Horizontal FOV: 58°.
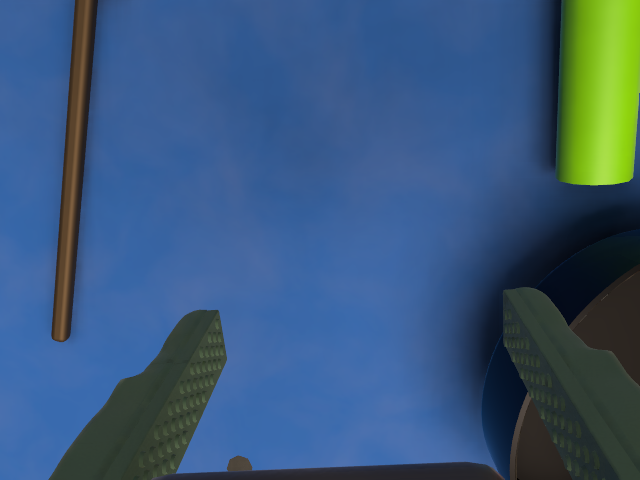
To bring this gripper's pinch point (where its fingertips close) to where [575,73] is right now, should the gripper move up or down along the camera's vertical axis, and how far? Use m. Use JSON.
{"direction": "up", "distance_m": 0.086}

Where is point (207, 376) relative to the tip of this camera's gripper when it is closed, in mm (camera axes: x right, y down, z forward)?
(-41, 11, -16)

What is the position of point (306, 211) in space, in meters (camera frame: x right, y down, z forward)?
(-0.006, -0.013, 0.256)

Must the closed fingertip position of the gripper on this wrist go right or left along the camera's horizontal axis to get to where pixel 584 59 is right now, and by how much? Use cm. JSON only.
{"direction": "right", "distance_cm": 8.4}

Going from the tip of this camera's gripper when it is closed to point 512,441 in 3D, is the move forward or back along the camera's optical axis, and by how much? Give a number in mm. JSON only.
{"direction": "forward", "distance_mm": 41}

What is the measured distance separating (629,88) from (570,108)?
0.020m

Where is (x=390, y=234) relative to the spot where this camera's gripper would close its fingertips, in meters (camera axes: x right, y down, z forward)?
(0.020, -0.027, 0.090)

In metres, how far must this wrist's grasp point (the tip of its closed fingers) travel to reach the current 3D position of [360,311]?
0.103

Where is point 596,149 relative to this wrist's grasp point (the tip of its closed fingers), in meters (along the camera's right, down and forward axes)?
(0.091, -0.058, 0.046)

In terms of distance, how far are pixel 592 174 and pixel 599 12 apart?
0.057 metres

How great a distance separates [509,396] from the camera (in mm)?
213

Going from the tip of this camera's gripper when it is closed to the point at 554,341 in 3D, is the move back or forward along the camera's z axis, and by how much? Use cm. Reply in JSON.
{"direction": "back", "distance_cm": 3.9}

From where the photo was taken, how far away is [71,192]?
25.4 cm

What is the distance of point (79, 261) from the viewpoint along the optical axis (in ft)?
0.888

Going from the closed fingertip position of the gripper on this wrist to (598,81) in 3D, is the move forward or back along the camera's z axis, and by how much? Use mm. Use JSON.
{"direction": "forward", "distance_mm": 40}

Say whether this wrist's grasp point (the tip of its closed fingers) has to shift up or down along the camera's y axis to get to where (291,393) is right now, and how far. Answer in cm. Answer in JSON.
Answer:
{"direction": "down", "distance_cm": 5.1}

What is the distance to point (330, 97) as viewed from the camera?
24.0 centimetres

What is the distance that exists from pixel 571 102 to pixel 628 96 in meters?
0.019

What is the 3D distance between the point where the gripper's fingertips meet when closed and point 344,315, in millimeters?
104

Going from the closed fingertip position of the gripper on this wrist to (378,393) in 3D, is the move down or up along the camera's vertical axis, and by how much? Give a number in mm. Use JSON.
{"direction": "down", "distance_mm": 50}
